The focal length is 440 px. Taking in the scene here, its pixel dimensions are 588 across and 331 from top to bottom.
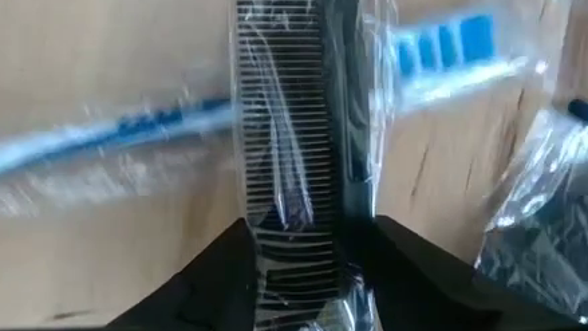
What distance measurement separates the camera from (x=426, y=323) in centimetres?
7.3

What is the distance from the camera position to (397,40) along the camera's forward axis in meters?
0.11

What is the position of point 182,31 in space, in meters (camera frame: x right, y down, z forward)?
(-0.030, -0.036, 0.114)

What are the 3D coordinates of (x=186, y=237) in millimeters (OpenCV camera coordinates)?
(-28, 19, 113)

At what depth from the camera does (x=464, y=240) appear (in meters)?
0.12

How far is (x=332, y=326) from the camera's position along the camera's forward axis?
0.335ft

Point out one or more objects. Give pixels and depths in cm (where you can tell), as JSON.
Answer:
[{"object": "blue-and-white toothbrush", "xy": [149, 131], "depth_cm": 11.2}, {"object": "clear-wrapped black comb", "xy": [292, 105]}]

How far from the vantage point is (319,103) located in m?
0.10

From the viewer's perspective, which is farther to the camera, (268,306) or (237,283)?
(268,306)

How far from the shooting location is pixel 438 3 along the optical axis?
0.12 m

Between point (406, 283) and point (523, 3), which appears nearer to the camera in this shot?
point (406, 283)

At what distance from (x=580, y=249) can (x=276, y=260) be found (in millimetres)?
81

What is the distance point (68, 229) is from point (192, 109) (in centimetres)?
4.5

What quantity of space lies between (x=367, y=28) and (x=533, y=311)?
6.9 centimetres

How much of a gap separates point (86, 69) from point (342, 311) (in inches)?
3.51

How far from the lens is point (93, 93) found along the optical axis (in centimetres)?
11.1

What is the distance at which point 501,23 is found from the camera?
122mm

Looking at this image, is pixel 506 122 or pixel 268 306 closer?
pixel 268 306
